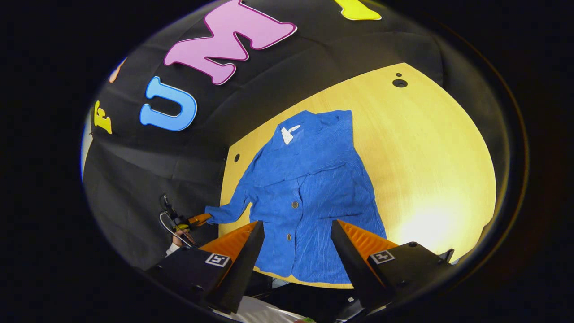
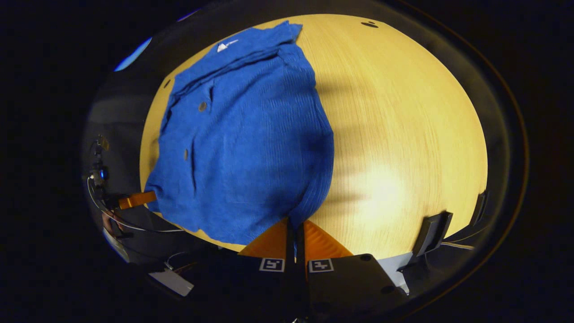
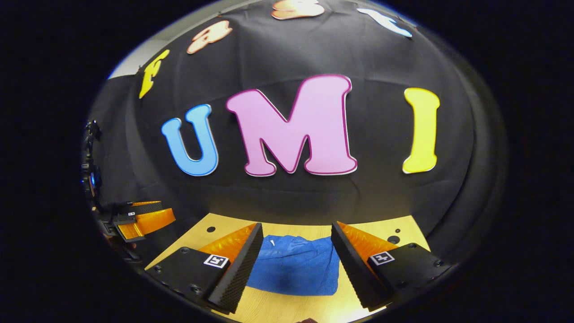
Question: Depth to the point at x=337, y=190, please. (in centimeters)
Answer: 44.1

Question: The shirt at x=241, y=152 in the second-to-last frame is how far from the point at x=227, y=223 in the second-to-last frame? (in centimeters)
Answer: 12.7

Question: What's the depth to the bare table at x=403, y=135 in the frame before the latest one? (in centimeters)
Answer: 13.2

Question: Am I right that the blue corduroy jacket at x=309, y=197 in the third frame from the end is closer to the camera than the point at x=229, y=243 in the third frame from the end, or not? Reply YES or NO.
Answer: NO.

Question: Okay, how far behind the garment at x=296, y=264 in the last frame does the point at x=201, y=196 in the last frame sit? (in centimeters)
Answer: 29.0

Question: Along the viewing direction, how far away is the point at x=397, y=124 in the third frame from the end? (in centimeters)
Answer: 28.5

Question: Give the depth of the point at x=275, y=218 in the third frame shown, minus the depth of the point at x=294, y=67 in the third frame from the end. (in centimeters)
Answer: 21.9

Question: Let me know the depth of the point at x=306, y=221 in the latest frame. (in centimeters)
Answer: 56.7

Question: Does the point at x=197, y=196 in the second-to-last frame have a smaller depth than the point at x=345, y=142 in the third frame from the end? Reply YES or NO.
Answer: YES.

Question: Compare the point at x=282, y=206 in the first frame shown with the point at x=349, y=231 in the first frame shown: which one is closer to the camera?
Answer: point at x=349, y=231 in the first frame shown

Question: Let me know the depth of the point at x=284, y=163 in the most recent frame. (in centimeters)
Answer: 42.3

